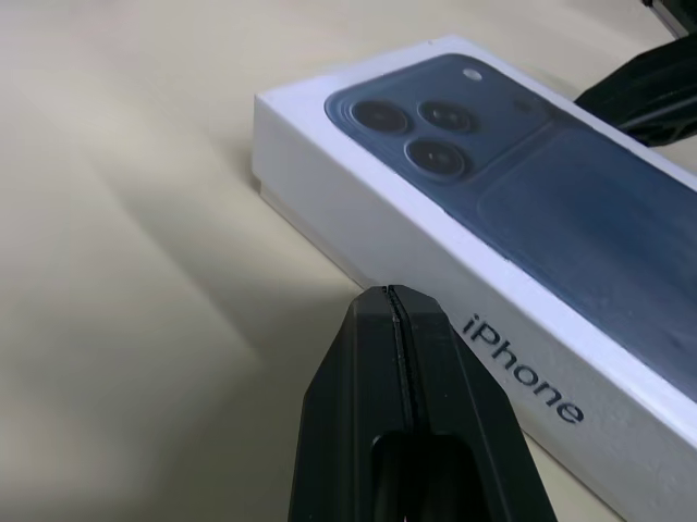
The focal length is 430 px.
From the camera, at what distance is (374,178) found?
0.094m

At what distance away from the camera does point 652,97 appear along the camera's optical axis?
0.466 feet

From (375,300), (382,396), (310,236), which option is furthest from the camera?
(310,236)

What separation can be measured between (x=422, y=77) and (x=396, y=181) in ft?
0.154

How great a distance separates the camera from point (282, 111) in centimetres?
9.9

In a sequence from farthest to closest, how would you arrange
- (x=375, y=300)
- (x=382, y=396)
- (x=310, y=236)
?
(x=310, y=236) → (x=375, y=300) → (x=382, y=396)

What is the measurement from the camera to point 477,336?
92 millimetres

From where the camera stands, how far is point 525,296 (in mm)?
82

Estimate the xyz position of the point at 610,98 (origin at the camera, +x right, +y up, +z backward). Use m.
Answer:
(0.091, 0.059, -0.149)

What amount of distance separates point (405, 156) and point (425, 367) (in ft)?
0.182

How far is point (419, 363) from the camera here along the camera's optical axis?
2.62 inches

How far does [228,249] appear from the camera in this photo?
10.7 centimetres

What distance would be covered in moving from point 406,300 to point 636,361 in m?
0.044

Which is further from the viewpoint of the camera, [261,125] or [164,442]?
[261,125]

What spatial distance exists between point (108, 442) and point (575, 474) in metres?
0.095

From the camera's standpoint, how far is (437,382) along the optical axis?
6.3 cm

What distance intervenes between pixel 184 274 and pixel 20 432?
4.2cm

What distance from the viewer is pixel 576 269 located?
0.303 ft

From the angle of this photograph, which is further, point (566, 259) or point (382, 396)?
point (566, 259)

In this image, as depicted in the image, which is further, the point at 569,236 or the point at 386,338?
the point at 569,236

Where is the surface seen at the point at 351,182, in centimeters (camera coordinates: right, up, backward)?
(0.0, 1.8, -9.5)

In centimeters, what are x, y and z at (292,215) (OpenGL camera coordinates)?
(-1.6, 1.3, -11.5)
